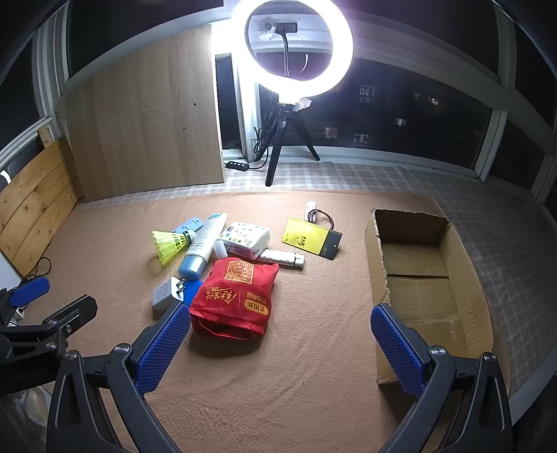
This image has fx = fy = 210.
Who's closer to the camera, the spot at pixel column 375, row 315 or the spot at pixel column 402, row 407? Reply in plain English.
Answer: Looking at the spot at pixel column 375, row 315 and the spot at pixel column 402, row 407, what sits nearer the lens is the spot at pixel column 375, row 315.
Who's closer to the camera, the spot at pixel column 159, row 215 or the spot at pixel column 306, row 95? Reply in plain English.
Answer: Looking at the spot at pixel column 159, row 215 and the spot at pixel column 306, row 95, what sits nearer the lens is the spot at pixel column 306, row 95.
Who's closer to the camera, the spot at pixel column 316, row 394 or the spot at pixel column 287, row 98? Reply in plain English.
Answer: Looking at the spot at pixel column 316, row 394 and the spot at pixel column 287, row 98, what sits nearer the lens is the spot at pixel column 316, row 394.
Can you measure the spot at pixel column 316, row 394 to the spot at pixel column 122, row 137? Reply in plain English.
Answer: A straight line from the spot at pixel column 316, row 394 to the spot at pixel column 122, row 137 would be 0.696 m long.
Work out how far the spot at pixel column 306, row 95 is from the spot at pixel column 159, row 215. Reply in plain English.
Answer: Straight-line distance, the spot at pixel column 306, row 95 to the spot at pixel column 159, row 215: 0.412 m.
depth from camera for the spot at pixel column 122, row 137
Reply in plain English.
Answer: The distance between the camera and the spot at pixel column 122, row 137 comes out to 0.417 m.
